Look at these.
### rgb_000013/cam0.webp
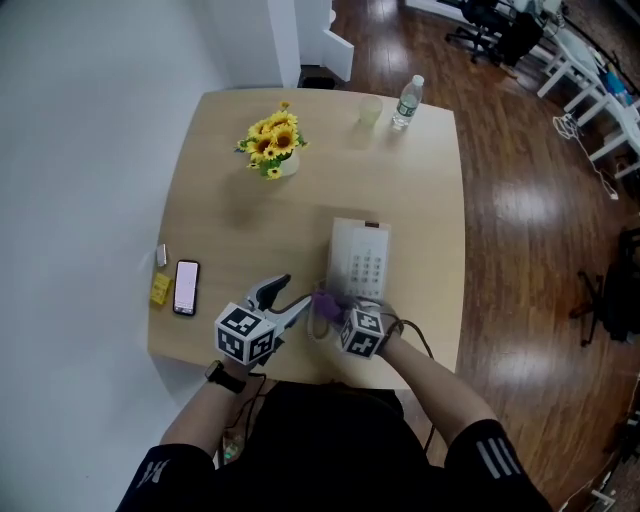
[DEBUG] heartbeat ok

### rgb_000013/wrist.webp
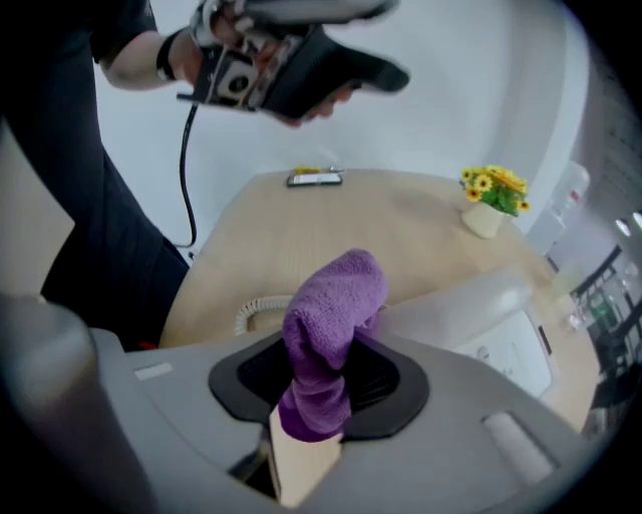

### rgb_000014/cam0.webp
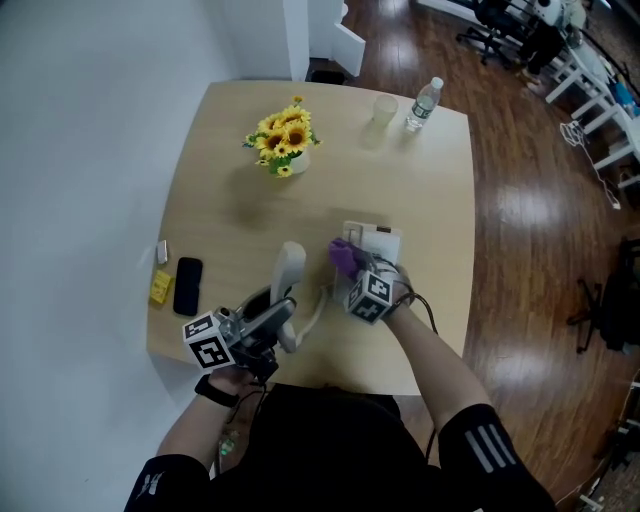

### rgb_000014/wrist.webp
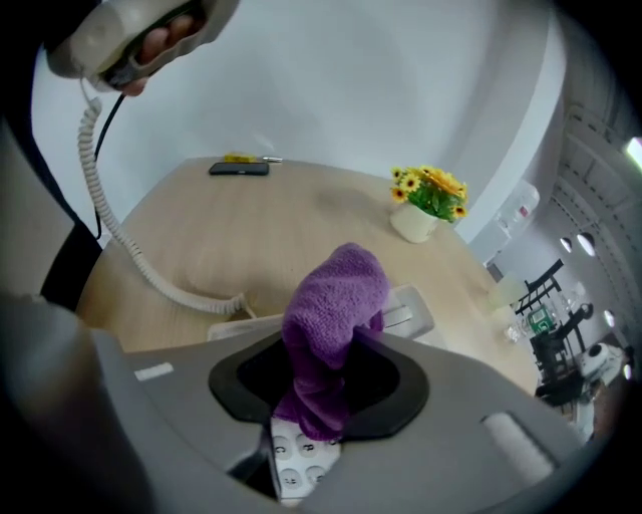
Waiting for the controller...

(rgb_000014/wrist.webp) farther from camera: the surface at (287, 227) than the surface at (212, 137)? Nope
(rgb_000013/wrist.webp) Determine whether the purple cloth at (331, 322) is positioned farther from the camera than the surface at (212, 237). Nope
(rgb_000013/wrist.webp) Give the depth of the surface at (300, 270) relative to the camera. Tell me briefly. 221 mm.
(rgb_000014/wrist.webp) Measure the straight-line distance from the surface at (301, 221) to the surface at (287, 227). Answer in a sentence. It's about 34 mm.
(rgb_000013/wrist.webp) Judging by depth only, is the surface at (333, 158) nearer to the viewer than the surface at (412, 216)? Nope
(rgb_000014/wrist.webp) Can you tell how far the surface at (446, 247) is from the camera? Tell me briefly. 379 mm, roughly.
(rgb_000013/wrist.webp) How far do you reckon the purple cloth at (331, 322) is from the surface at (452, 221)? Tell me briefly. Somewhere around 433 mm.
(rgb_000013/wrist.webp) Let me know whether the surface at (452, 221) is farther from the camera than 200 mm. Yep
